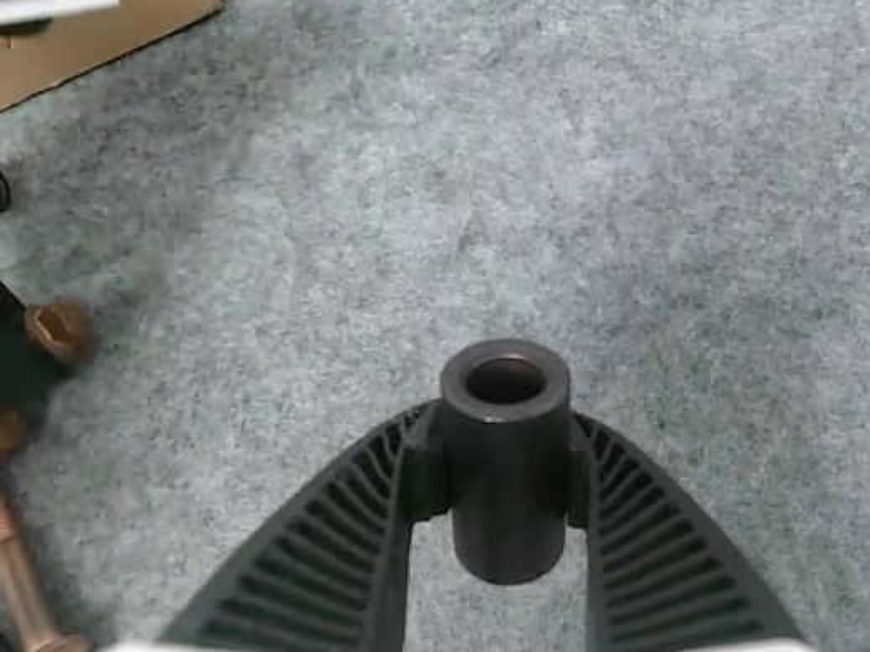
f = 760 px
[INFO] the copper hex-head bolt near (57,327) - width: 2 centimetres.
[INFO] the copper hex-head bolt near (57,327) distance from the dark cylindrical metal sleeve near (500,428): 18 centimetres.
